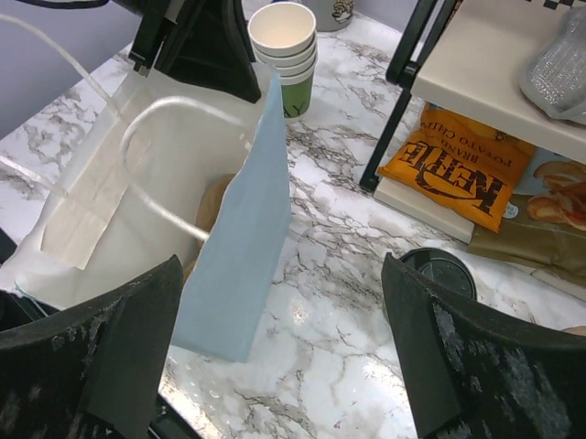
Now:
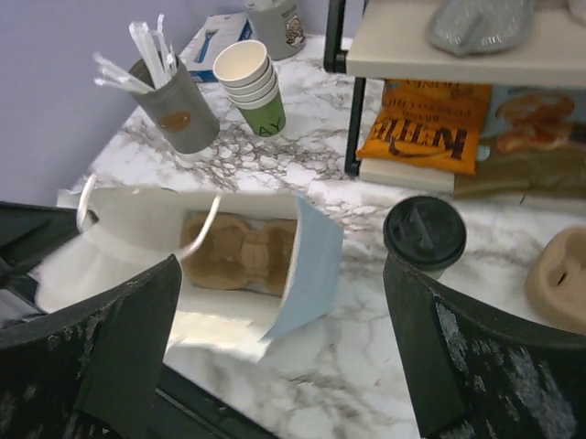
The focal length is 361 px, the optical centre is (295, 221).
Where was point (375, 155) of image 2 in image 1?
[399, 179]
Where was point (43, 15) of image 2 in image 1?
out of view
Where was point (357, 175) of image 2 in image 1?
[371, 191]
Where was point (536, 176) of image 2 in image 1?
[559, 254]
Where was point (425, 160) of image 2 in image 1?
[450, 201]
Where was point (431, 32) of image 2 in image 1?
[526, 78]
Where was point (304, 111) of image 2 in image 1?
[331, 99]
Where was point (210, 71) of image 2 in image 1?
hidden
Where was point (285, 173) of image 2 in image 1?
[293, 164]
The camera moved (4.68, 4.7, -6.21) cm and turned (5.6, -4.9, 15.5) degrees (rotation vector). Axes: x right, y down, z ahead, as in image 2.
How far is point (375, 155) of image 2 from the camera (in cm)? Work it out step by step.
In image 1: (399, 179)
Lens distortion: small
Corrected for the turn = (399, 179) rotated by (-5.6, 4.9, -15.5) degrees = (421, 183)
Disparity in x = 421 - 375 = 46 px
Pixels from centre = 421 - 295 = 126 px
Depth = (focal length · move right - pixels from centre · move ahead) / disparity = (361 · 4.68 - 126 · (-6.21)) / 46 = (1689.48 - (-782.46)) / 46 = 2471.94 / 46 = 53.7 cm
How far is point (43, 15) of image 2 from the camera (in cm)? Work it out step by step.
In image 1: out of view, so can't triangulate
Depth by eye ≈ 64.0 cm
